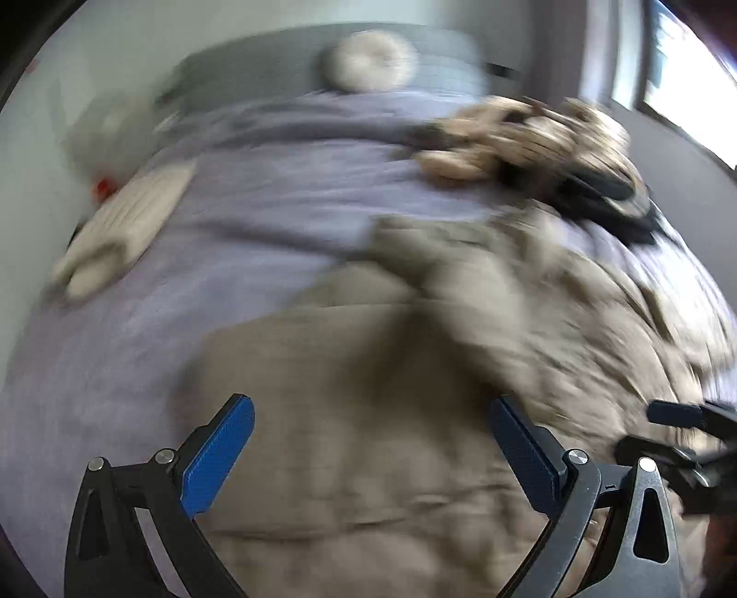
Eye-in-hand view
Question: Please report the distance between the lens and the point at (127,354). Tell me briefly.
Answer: The point at (127,354) has a depth from the camera of 265 mm.

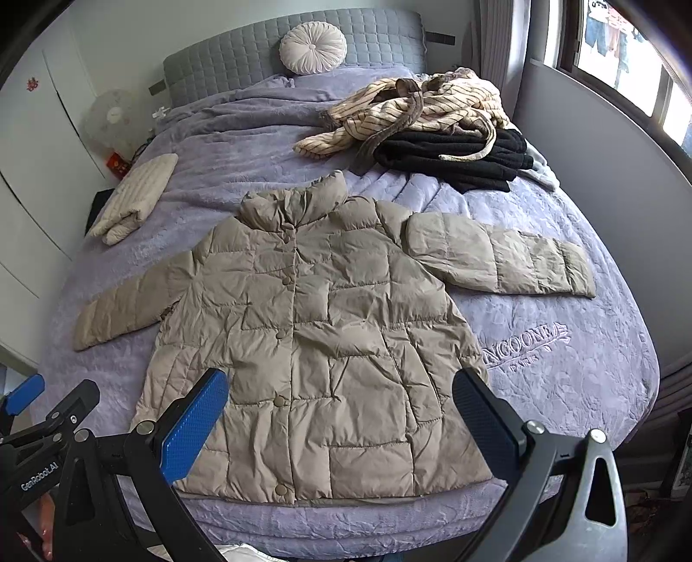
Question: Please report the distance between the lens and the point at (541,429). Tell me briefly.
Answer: The point at (541,429) has a depth from the camera of 61 mm.

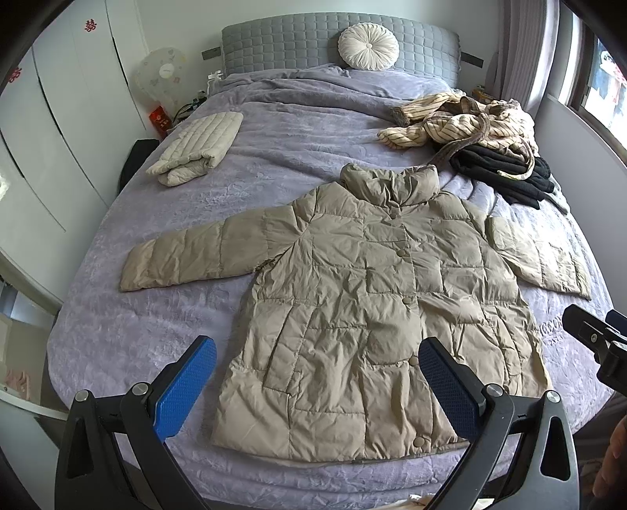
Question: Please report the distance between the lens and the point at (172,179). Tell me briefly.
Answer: The point at (172,179) has a depth from the camera of 648 mm.

